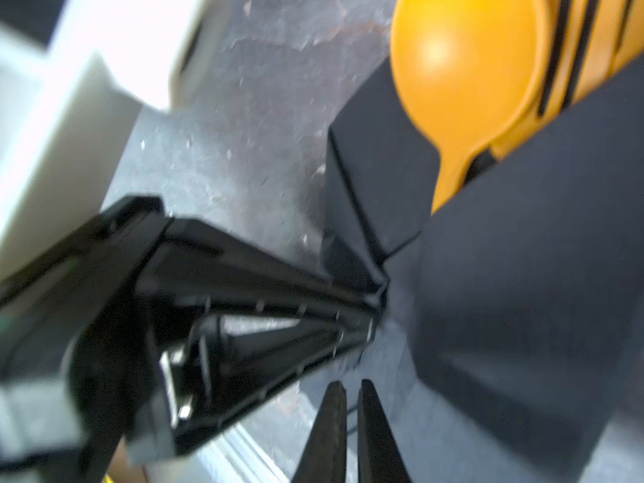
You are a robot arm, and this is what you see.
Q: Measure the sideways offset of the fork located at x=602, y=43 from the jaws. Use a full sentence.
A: The horizontal offset in the image from the tool tip to the fork located at x=602, y=43 is 2.1 in right.
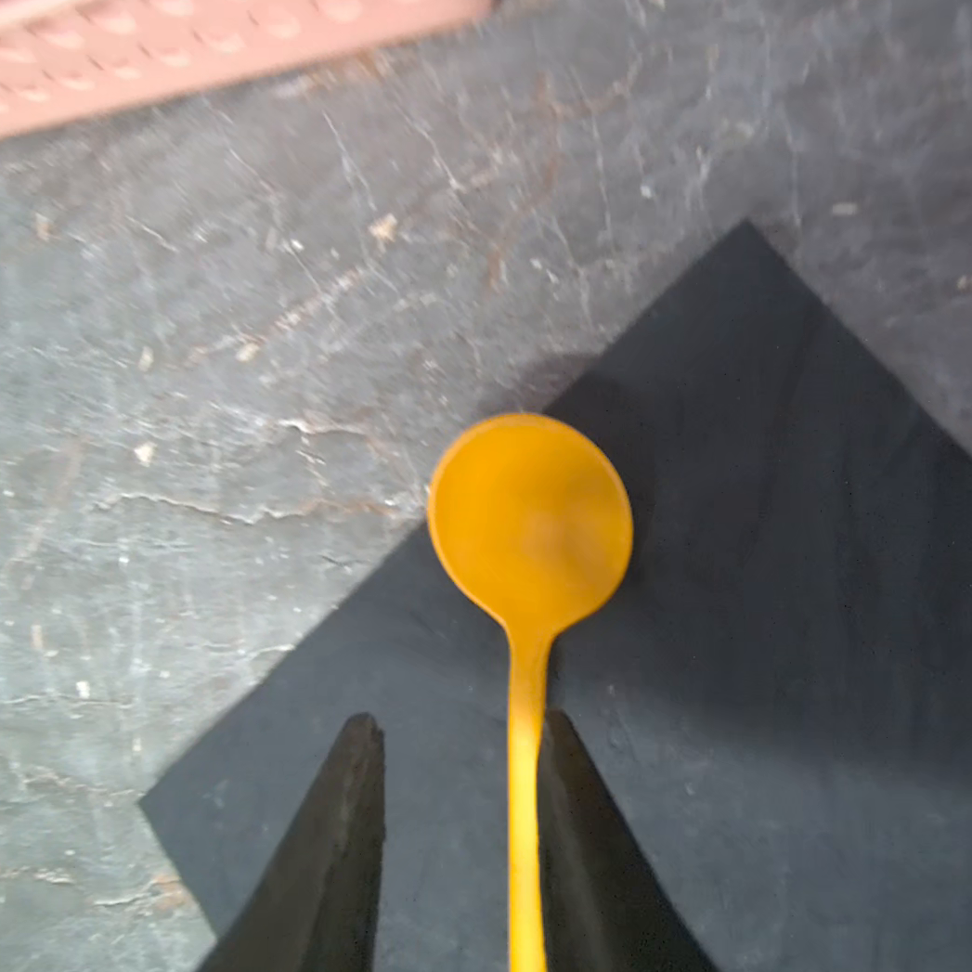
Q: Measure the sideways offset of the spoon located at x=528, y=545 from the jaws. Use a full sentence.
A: The horizontal offset in the image from the tool tip to the spoon located at x=528, y=545 is 0.6 in right.
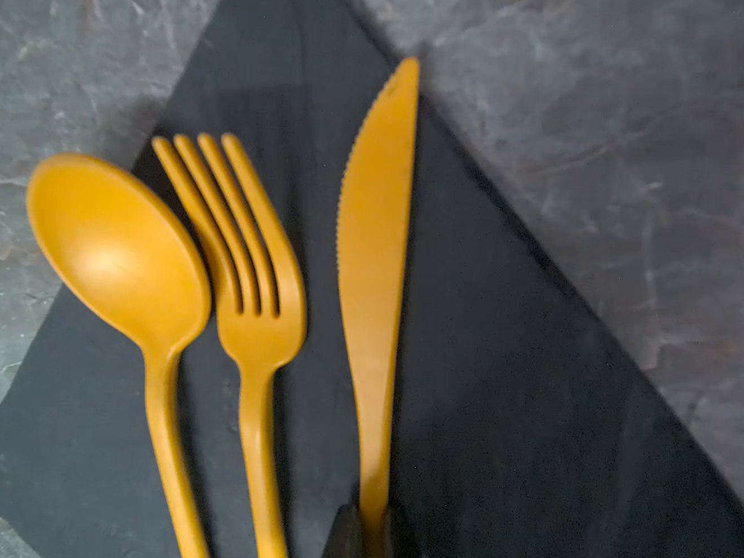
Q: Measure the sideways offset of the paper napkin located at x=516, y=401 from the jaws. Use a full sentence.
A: The horizontal offset in the image from the tool tip to the paper napkin located at x=516, y=401 is 1.2 in right.
